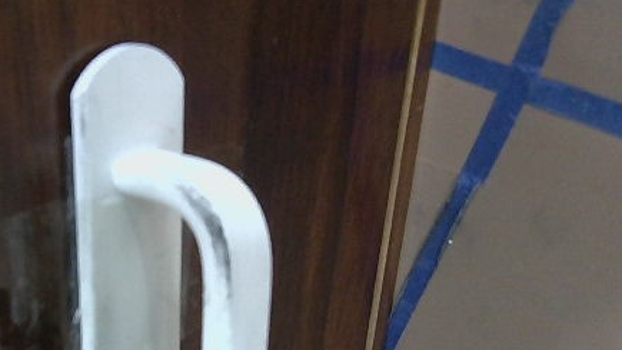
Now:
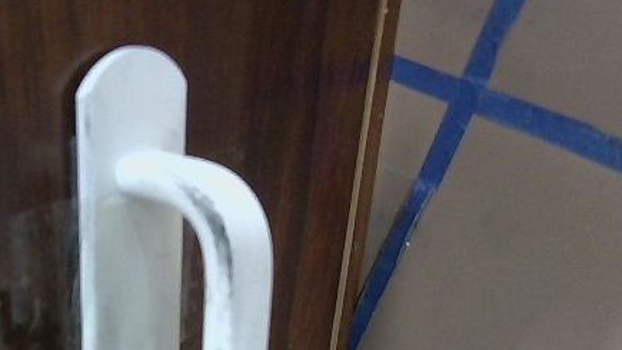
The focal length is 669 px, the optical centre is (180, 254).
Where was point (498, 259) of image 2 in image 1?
[549, 258]
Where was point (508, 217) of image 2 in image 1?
[561, 214]
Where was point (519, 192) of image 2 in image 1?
[574, 187]
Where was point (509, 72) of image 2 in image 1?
[564, 58]
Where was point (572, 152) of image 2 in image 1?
out of view
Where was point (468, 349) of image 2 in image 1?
out of view
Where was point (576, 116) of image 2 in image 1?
out of view
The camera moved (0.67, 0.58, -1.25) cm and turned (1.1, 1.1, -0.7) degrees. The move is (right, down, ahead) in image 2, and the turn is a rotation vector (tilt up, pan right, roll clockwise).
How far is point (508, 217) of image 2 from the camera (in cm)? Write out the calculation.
Same point in image 1: (561, 214)
Lens distortion: small
With the camera's turn undone = (561, 214) rotated by (-1.1, -1.1, 0.7) degrees = (544, 232)
Disparity in x = 544 - 508 = 36 px
Pixels from centre = 544 - 180 = 364 px
Depth = (focal length · move right - pixels from centre · move ahead) / disparity = (669 · 0.67 - 364 · (-1.25)) / 36 = (448.23 - (-455)) / 36 = 903.23 / 36 = 25.1 cm
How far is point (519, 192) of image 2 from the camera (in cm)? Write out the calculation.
Same point in image 1: (574, 187)
Lens distortion: small
With the camera's turn undone = (574, 187) rotated by (-1.1, -1.1, 0.7) degrees = (557, 205)
Disparity in x = 557 - 519 = 38 px
Pixels from centre = 557 - 180 = 377 px
Depth = (focal length · move right - pixels from centre · move ahead) / disparity = (669 · 0.67 - 377 · (-1.25)) / 38 = (448.23 - (-471.25)) / 38 = 919.48 / 38 = 24.2 cm
